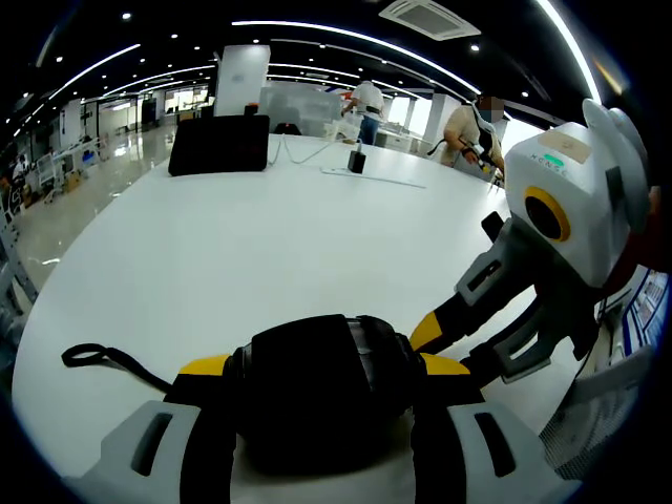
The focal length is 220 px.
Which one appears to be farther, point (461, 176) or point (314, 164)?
point (461, 176)

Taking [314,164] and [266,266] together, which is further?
[314,164]

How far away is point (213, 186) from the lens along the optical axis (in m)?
0.364

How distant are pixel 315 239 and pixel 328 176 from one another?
0.867ft

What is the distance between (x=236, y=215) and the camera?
0.961 feet

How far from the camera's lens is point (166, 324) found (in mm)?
144

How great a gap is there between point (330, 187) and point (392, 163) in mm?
469

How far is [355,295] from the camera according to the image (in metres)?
0.214

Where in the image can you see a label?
(567, 145)

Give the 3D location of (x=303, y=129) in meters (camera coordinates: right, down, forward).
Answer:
(-0.150, -0.680, 1.060)

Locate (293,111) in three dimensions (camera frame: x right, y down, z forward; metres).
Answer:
(-0.206, -0.772, 1.003)

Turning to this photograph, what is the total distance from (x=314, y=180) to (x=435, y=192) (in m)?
0.363

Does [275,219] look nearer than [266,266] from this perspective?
No

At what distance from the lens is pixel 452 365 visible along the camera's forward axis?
8.0 centimetres

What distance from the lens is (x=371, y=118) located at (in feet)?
7.725

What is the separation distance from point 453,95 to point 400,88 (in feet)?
4.939

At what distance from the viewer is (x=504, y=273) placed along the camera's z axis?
102mm

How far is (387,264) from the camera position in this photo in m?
0.265
